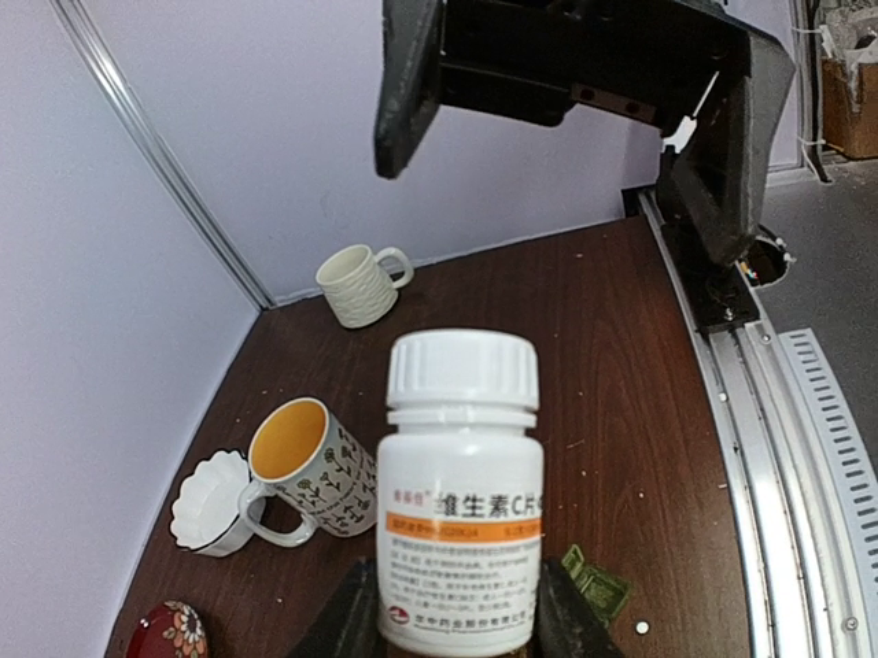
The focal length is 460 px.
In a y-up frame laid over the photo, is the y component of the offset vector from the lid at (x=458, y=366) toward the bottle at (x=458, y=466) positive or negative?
Negative.
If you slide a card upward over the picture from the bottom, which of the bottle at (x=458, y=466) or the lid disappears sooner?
The bottle.
